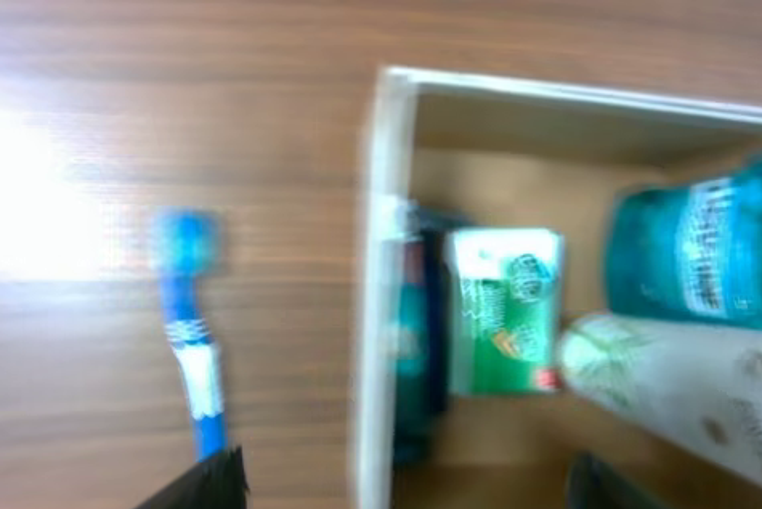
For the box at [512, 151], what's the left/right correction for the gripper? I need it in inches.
2 inches right.
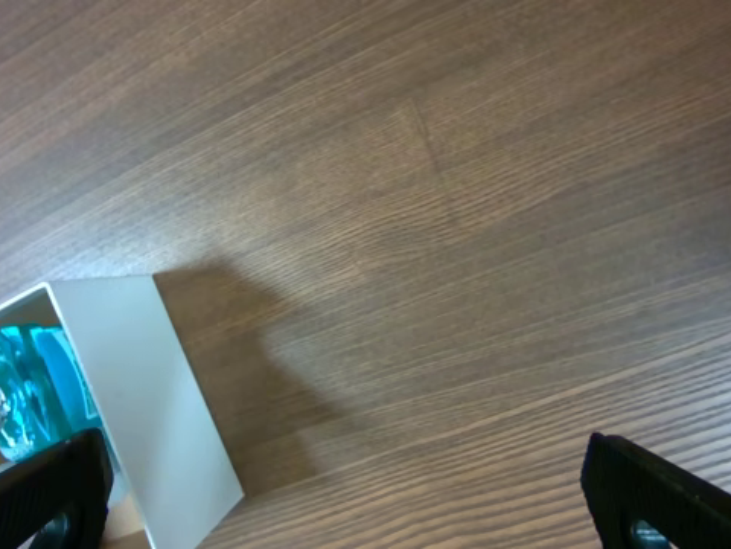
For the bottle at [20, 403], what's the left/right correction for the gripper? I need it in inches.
7 inches left.
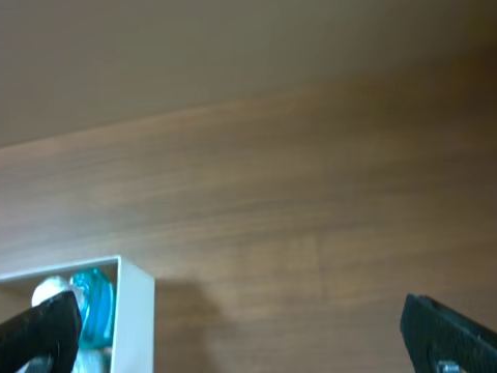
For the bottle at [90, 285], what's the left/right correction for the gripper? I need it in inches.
6 inches left.
